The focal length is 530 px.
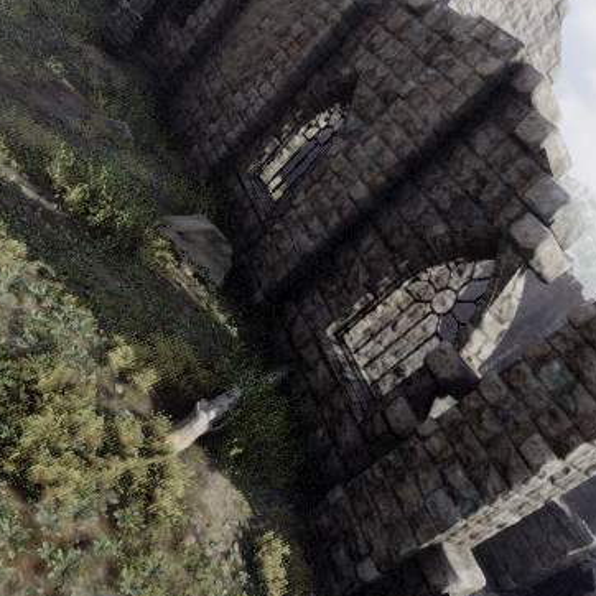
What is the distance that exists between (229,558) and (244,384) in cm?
256

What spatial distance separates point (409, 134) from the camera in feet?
30.2

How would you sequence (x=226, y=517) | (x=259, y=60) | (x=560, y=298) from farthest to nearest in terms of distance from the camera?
(x=560, y=298) > (x=259, y=60) > (x=226, y=517)

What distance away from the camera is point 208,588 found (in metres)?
5.12

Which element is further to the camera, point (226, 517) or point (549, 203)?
point (549, 203)

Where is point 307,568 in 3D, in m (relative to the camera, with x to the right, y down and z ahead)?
(0.12, 3.47, 6.25)

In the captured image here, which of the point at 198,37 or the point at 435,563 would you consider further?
the point at 198,37

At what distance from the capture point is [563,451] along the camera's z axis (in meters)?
5.54

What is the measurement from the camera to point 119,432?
5264 mm

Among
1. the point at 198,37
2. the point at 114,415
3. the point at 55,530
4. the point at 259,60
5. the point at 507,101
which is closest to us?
the point at 55,530

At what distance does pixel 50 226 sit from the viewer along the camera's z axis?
7.46 m

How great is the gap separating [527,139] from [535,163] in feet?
1.40

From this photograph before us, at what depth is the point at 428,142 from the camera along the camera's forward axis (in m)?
8.95

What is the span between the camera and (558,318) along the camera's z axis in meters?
20.9

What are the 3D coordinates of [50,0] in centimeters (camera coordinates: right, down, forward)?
(-638, -747, 1538)

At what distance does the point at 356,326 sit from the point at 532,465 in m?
4.06

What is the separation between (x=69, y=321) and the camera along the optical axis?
6.05 meters

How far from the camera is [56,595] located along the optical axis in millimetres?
3942

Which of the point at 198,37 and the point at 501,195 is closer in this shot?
the point at 501,195

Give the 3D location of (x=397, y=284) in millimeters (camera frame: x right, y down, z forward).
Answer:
(1664, -163, 8818)

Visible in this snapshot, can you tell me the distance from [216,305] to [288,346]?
146cm

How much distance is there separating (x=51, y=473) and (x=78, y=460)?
0.57 meters

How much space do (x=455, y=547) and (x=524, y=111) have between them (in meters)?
6.41
